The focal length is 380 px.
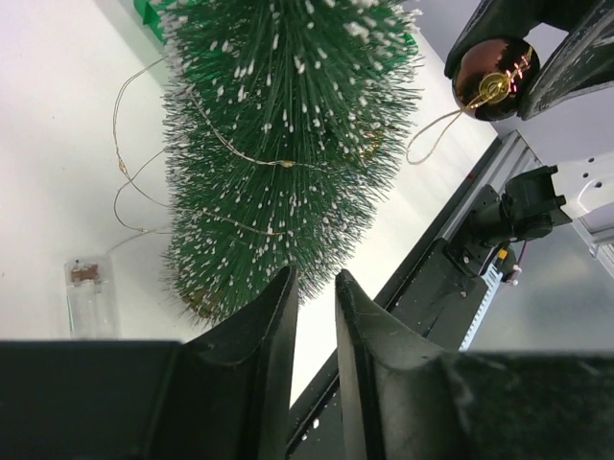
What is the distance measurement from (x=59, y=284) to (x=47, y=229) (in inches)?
2.04

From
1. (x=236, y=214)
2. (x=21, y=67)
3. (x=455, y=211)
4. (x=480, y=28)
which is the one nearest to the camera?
(x=236, y=214)

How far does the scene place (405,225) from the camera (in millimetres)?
553

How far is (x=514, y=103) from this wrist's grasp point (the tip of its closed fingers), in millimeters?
115

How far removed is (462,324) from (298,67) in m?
0.529

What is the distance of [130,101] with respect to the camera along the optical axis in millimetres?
409

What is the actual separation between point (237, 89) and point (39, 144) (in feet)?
1.151

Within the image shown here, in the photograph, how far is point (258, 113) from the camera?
0.337ft

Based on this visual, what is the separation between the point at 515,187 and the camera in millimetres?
529

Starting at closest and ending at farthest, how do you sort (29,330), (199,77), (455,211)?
(199,77) < (29,330) < (455,211)

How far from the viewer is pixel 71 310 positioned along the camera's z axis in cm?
32.1

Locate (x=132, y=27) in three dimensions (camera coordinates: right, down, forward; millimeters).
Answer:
(-211, -240, 438)

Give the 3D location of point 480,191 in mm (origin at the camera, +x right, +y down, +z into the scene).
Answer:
(297, -70, 659)

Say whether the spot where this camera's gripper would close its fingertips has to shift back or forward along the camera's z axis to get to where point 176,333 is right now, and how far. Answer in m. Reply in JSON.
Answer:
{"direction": "forward", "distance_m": 0.209}

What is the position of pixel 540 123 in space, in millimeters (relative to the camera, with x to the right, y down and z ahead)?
(470, -221, 762)

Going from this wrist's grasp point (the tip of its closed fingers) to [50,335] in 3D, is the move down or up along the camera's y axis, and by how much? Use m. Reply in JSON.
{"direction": "down", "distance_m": 0.069}

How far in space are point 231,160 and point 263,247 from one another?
1.82 inches

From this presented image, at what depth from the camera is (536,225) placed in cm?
50.8

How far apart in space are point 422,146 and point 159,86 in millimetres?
416

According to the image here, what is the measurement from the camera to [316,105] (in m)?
0.099

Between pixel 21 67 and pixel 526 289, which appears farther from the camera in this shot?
pixel 526 289

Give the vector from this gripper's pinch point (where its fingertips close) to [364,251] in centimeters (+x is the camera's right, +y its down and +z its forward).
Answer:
(6.9, 0.9, 35.2)

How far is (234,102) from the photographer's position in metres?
0.102

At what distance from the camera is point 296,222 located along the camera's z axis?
0.468ft

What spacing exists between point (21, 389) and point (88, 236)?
36.6cm

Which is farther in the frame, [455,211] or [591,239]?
[591,239]

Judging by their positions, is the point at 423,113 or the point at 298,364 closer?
the point at 298,364
